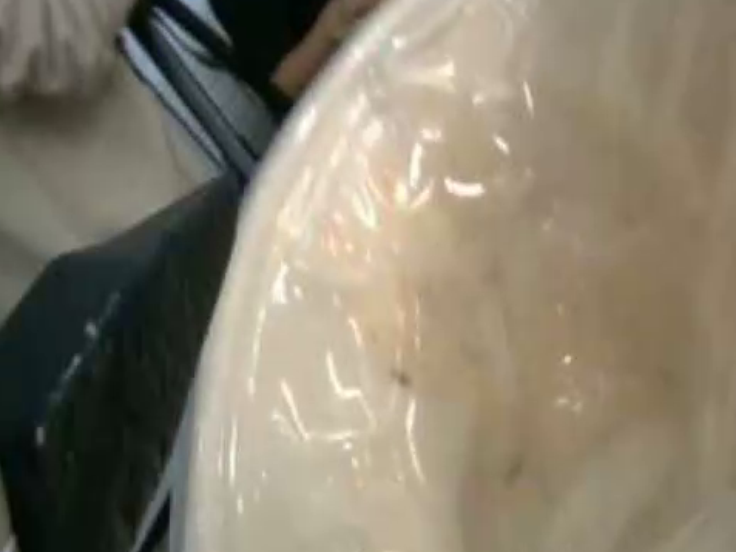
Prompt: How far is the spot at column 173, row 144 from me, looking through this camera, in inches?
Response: 41.7

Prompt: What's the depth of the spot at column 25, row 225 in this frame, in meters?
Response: 0.936

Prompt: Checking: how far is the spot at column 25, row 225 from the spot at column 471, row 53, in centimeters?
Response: 86.8

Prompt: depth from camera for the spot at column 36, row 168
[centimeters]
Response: 93.7

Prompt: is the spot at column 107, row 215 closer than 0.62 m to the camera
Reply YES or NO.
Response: NO

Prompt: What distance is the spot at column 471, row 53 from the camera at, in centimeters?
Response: 17.8

